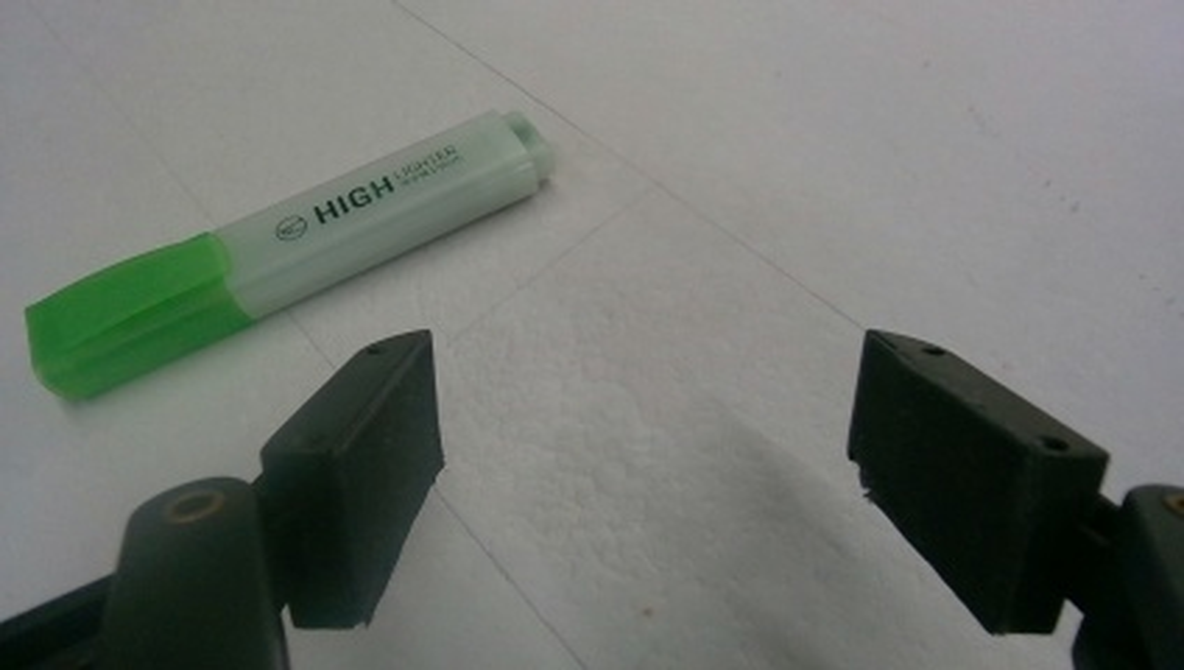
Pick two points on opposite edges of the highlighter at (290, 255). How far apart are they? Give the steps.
True size ~ 2.2 cm
Edges: (269, 210), (309, 296)
Apparent size = sqrt((309 - 269)**2 + (296 - 210)**2) = 95 px
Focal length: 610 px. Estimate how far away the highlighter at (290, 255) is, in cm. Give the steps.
Distance from the camera = focal length * true size / apparent size = 610 * 2.2 / 95 = 14.1 cm
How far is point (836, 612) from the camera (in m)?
0.109
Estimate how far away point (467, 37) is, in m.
0.199
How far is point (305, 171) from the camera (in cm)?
16.8
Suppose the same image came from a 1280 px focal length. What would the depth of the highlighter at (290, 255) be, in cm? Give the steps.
Distance from the camera = focal length * true size / apparent size = 1280 * 2.2 / 95 = 29.6 cm
